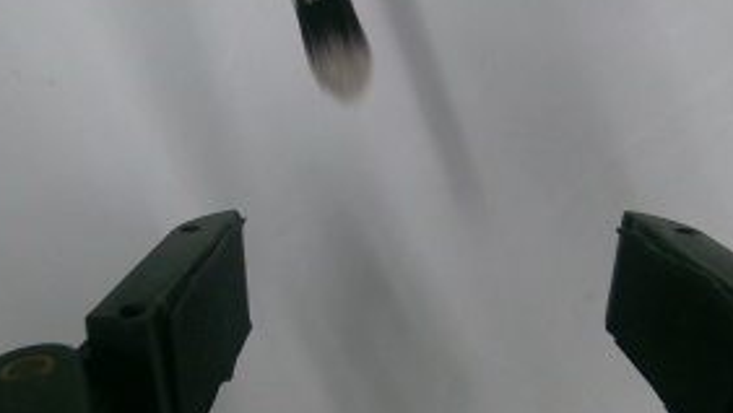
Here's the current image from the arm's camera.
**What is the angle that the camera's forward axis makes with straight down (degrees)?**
8

